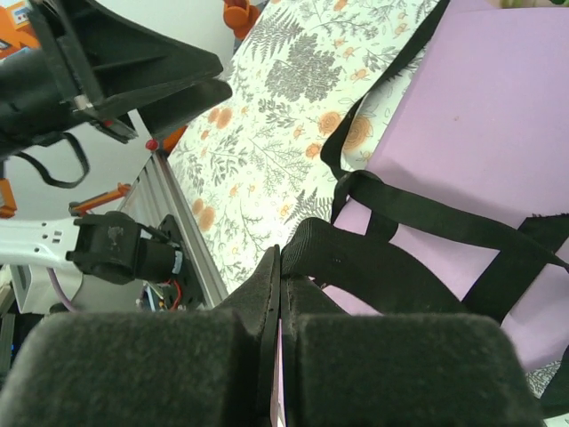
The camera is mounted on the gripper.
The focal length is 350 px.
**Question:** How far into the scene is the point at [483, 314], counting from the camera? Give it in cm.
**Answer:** 22.4 centimetres

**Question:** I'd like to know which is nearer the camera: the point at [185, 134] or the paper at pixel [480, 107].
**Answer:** the paper at pixel [480, 107]

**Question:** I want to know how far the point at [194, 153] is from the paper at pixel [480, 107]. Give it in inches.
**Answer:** 19.2 inches

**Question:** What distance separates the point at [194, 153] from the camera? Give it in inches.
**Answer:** 25.1 inches

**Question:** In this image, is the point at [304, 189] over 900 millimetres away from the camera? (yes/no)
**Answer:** no

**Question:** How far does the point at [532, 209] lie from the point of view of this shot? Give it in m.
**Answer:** 0.229 metres

